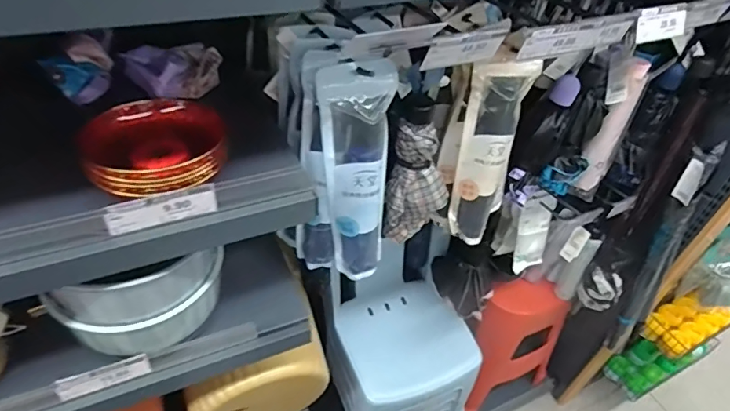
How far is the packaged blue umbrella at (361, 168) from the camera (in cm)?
62.9
